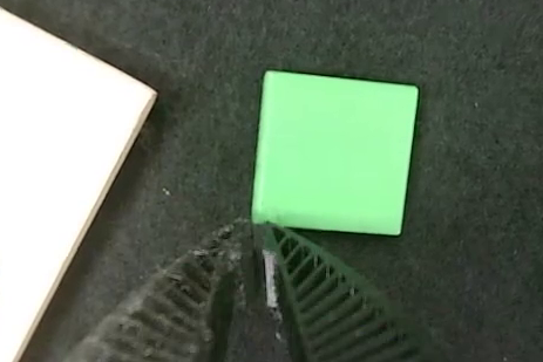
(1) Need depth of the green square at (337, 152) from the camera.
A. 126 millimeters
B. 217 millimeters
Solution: A
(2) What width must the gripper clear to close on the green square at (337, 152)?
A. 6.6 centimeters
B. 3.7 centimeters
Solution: B
